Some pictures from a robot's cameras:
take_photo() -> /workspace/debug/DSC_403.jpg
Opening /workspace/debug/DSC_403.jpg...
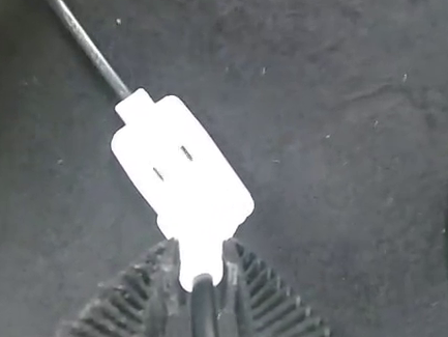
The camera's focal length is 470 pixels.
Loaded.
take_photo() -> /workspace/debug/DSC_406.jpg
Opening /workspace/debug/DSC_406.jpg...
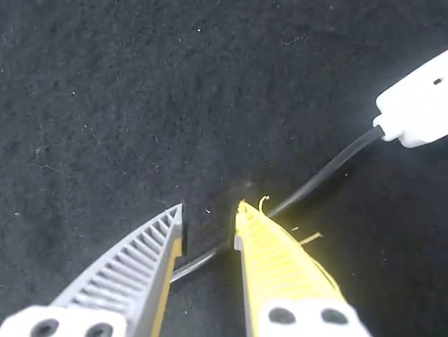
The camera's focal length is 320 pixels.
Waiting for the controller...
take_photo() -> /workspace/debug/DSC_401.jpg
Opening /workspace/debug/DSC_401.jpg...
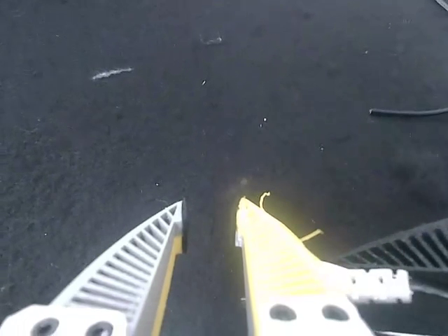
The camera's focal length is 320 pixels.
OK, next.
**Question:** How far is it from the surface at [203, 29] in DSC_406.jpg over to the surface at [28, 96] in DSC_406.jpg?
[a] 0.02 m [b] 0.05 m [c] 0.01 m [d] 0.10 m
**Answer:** [d] 0.10 m

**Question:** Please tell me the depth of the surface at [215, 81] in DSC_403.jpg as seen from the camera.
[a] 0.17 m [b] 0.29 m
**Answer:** [a] 0.17 m

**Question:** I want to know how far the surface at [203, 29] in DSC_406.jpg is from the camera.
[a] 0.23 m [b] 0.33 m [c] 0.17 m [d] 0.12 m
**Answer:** [c] 0.17 m

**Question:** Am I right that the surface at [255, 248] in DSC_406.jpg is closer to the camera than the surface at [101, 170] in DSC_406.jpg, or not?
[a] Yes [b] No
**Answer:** [a] Yes

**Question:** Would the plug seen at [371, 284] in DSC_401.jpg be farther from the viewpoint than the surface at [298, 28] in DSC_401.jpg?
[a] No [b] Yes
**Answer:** [a] No

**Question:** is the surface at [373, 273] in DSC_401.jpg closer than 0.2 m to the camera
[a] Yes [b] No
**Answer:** [a] Yes

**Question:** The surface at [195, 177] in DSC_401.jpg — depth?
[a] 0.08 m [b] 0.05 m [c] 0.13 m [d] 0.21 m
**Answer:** [d] 0.21 m

